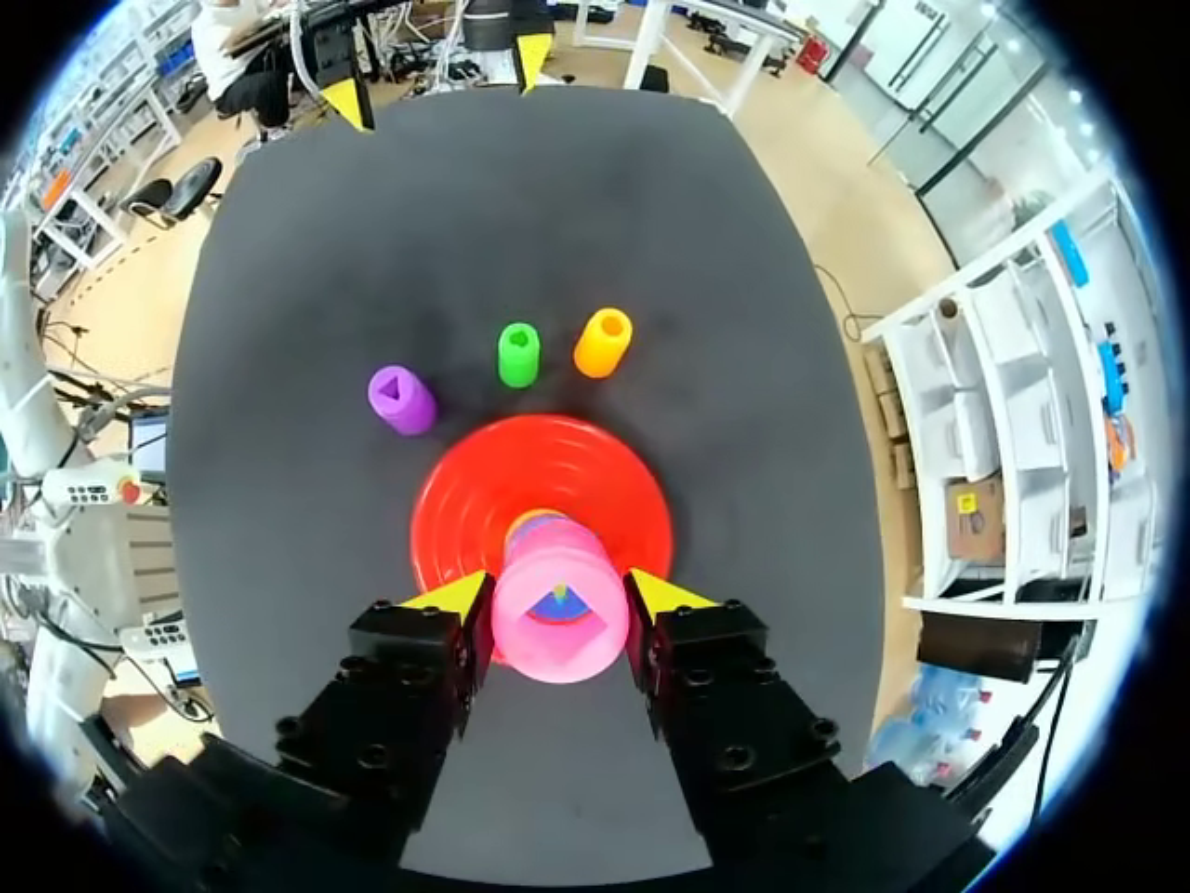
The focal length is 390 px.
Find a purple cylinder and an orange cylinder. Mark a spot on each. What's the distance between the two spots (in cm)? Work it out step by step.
Purple cylinder: at (402, 400), depth ≈ 21.2 cm
Orange cylinder: at (605, 339), depth ≈ 23.4 cm
Difference in the image plane ≈ 12.4 cm
Depth difference = 23.4 - 21.2 = 2.2 cm
Total distance = √(difference in the image plane² + depth difference²) = √(12.4² + 2.2²) = 12.6 cm
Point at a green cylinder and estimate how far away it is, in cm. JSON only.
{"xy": [517, 352], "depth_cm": 22.6}
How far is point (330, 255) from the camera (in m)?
0.280
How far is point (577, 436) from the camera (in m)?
0.254
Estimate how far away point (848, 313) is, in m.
1.266
